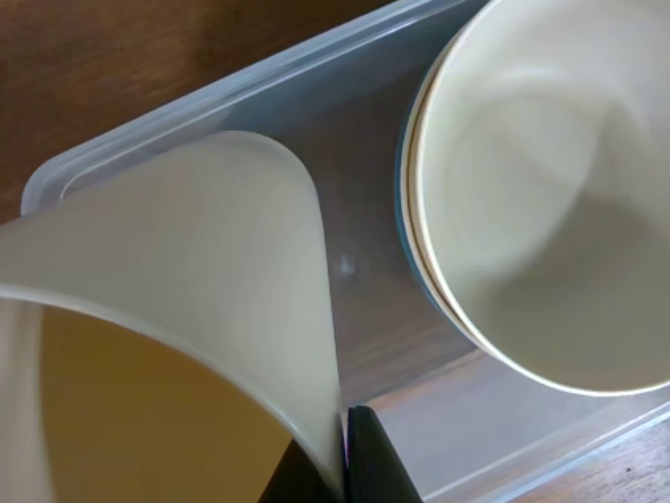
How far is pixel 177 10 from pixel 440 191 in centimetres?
16.4

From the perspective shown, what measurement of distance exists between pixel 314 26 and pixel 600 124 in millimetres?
157

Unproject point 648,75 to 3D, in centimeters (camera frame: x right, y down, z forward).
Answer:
(14.4, -8.1, 23.2)

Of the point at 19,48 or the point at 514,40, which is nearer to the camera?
the point at 514,40

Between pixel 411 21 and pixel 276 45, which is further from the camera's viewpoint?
pixel 276 45

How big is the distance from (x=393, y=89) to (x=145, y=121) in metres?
0.147

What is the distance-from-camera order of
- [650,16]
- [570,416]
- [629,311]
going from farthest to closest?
[570,416] > [629,311] > [650,16]

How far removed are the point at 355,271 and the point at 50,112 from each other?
0.179 meters

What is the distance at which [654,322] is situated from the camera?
22.3 centimetres

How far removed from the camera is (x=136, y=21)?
0.873 ft

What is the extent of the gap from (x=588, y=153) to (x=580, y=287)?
0.069m

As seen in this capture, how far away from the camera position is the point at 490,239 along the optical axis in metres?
0.263

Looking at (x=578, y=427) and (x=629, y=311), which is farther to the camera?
(x=578, y=427)

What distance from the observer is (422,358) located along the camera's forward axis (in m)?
0.294

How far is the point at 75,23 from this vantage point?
0.264 m

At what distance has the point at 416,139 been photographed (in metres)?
0.191

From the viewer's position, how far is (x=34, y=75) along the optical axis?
0.869 feet

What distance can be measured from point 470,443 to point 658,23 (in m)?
0.234

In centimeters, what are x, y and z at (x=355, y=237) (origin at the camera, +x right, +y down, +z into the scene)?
(1.2, -0.7, 28.4)

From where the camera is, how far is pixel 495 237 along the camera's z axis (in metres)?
0.263

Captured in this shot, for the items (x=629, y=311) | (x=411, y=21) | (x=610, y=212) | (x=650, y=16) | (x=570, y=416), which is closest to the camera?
(x=411, y=21)

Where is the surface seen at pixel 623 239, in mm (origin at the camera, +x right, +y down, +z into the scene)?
(146, -6, 257)

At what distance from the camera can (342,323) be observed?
28.8 centimetres
